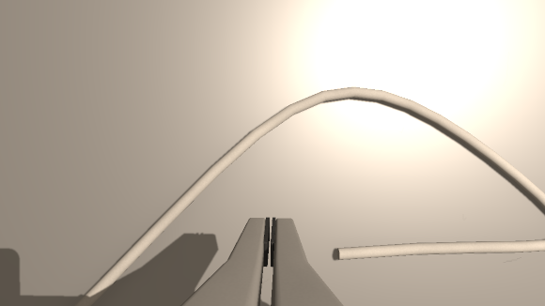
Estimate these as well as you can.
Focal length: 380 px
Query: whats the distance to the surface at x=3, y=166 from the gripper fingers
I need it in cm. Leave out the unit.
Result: 15.0
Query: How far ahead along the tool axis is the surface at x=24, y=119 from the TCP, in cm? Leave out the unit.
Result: 6.0
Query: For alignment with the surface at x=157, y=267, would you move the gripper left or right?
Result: left
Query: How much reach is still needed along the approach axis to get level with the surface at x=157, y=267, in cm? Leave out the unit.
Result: 4.2
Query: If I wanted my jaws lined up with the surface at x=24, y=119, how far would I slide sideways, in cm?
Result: left: 13.2
